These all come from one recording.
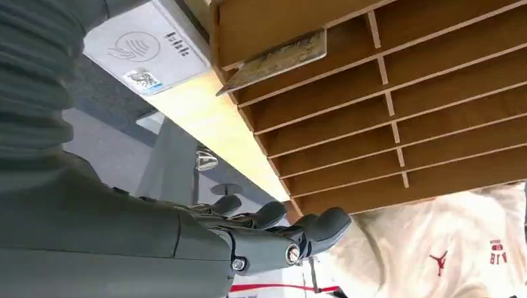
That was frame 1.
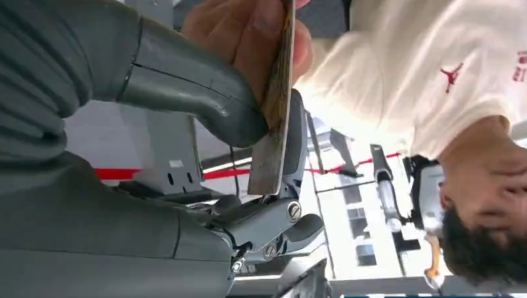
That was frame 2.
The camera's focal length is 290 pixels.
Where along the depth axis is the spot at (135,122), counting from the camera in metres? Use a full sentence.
The spot at (135,122) sits 1.171m from the camera.
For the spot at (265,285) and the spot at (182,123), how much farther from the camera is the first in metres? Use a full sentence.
How much farther the spot at (265,285) is than the spot at (182,123) from the camera: 4.341m.
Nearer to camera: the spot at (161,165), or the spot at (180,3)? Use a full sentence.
Of the spot at (180,3) and the spot at (161,165), the one nearer the lens is the spot at (161,165).
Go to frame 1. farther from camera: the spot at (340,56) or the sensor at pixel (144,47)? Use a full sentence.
Of the spot at (340,56) and the sensor at pixel (144,47), the one with the larger depth is the sensor at pixel (144,47).
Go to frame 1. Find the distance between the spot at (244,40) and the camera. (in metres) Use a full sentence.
The range from the camera to the spot at (244,40) is 0.188m.
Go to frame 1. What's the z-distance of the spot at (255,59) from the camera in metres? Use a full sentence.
The spot at (255,59) is at a depth of 0.180m.
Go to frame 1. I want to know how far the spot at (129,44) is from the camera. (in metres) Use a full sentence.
The camera is separated from the spot at (129,44) by 0.210m.
